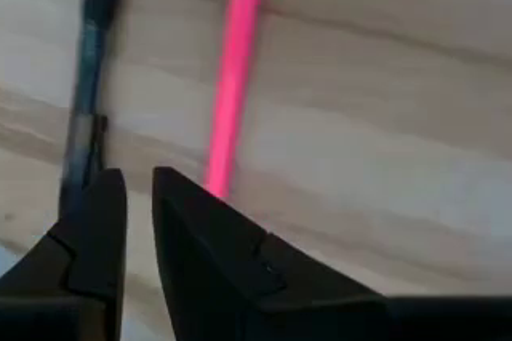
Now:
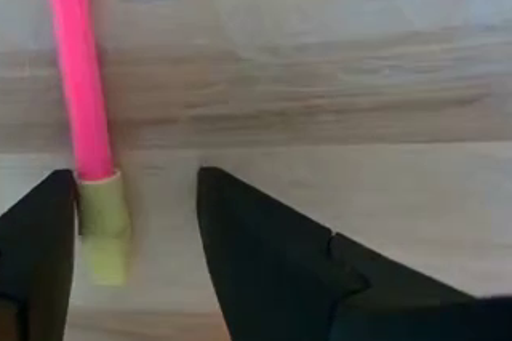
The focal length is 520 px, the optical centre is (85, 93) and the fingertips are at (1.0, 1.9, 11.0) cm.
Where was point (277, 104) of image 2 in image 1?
[337, 230]
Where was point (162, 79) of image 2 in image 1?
[269, 194]
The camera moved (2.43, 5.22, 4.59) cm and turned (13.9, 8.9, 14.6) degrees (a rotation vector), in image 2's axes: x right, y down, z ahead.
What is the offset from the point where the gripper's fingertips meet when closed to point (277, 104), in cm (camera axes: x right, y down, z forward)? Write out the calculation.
Same point in image 1: (337, 230)
Lens distortion: small
Corrected for the turn = (337, 230) rotated by (-13.9, -8.9, -14.6) degrees = (302, 299)
Shift in y = 299 - 104 = 195 px
Pixels from centre = 299 - 93 = 206 px
Depth = (focal length * move down - pixels from centre * move ahead) / shift = (520 * 5.22 - 206 * 4.59) / 195 = (2714.4 - 945.54) / 195 = 1768.86 / 195 = 9.1 cm
Right of the camera = (x - centre x) * depth / focal length = (277 - 85) * 9.1 / 520 = 3.4 cm
Down from the camera = (y - centre y) * depth / focal length = (104 - 93) * 9.1 / 520 = 0.2 cm
Offset = (right, down, depth) - fingertips = (3.4, 0.2, 9.1) - (1.0, 1.9, 11.0) = (2.4, -1.7, -1.9) cm
Between the fingers? no
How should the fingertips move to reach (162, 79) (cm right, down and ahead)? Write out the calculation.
Same point in image 1: (269, 194)
Lens distortion: small
Corrected for the turn = (269, 194) rotated by (-13.9, -8.9, -14.6) degrees = (228, 282)
Shift in y = 282 - 79 = 203 px
Pixels from centre = 282 - 93 = 189 px
Depth = (focal length * move down - pixels from centre * move ahead) / shift = (520 * 5.22 - 189 * 4.59) / 203 = (2714.4 - 867.51) / 203 = 1846.89 / 203 = 9.1 cm
Right of the camera = (x - centre x) * depth / focal length = (162 - 85) * 9.1 / 520 = 1.3 cm
Down from the camera = (y - centre y) * depth / focal length = (79 - 93) * 9.1 / 520 = -0.2 cm
Offset = (right, down, depth) - fingertips = (1.3, -0.2, 9.1) - (1.0, 1.9, 11.0) = (0.3, -2.1, -1.9) cm
Between the fingers? no
